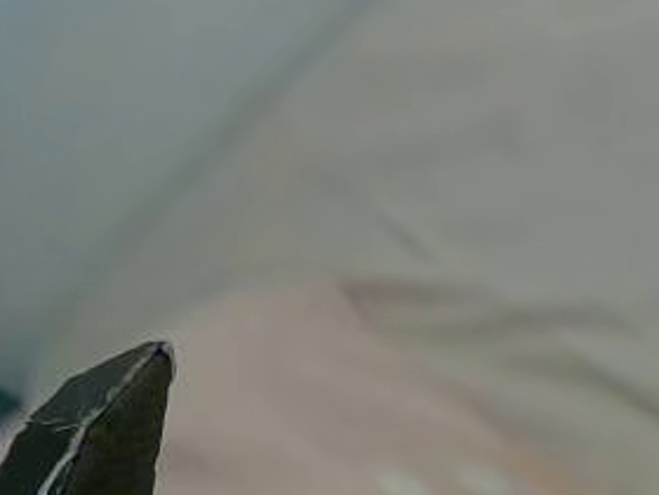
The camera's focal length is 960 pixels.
| which farther the point at (643, 359) or the point at (158, 364) | The point at (643, 359) |
| the point at (85, 474) or the point at (566, 449) in front | The point at (85, 474) |
| farther one between the point at (43, 276) and the point at (15, 460) | The point at (43, 276) |
| lens-to-point at (144, 463) distance | 10.7 cm |
| the point at (15, 460) → the point at (85, 474) length | 0.7 cm |
